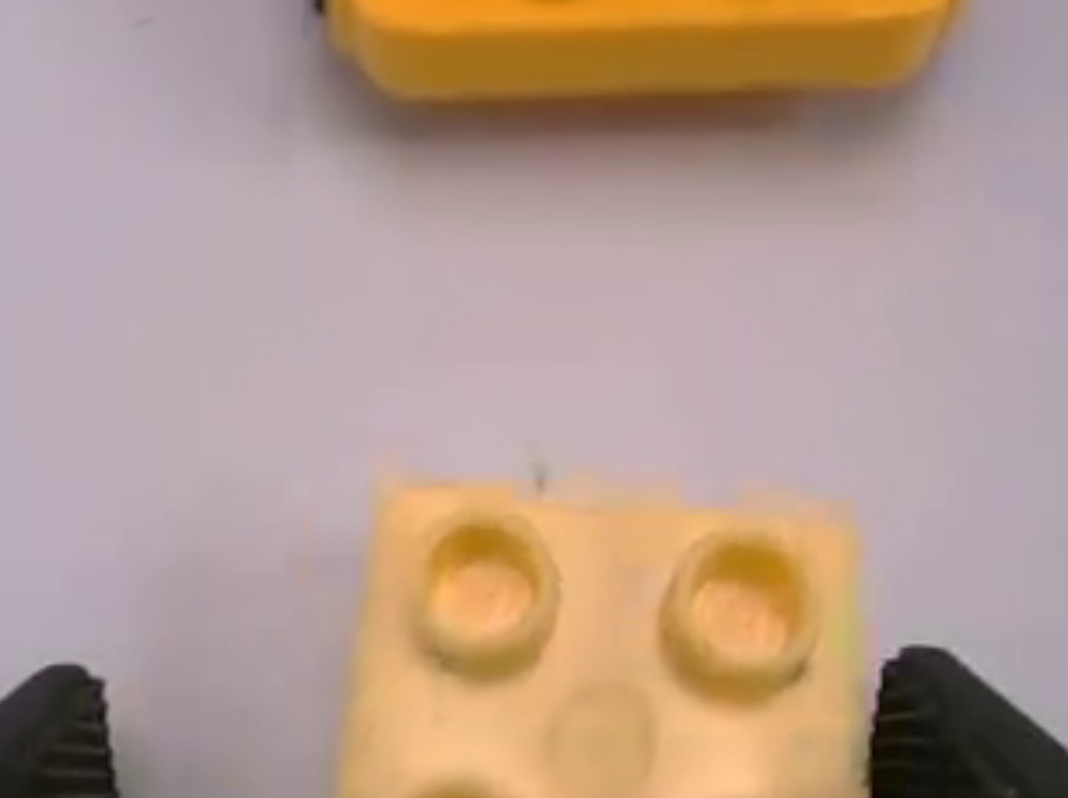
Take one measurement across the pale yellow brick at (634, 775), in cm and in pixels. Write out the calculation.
Real size: about 3.2 cm
Edges: (337, 775), (870, 775)
Apparent size = 870 - 337 = 533 px
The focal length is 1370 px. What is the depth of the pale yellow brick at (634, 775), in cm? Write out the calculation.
Depth = focal length * real size / apparent size = 1370 * 3.2 / 533 = 8.2 cm
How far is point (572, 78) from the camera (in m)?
0.118
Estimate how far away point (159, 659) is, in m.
0.106
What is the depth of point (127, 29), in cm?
13.7
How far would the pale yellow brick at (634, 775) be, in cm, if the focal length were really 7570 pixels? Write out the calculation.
Depth = focal length * real size / apparent size = 7570 * 3.2 / 533 = 45.4 cm
